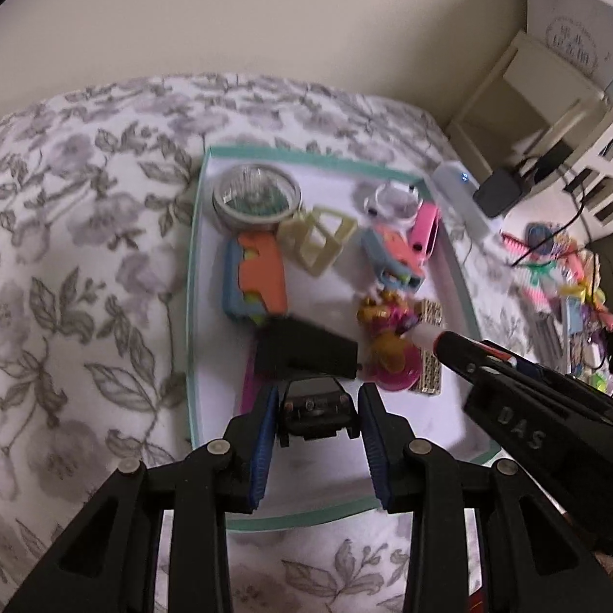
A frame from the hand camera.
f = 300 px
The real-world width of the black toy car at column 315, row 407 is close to 2.7 cm.
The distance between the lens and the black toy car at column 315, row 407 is 10.2 cm.
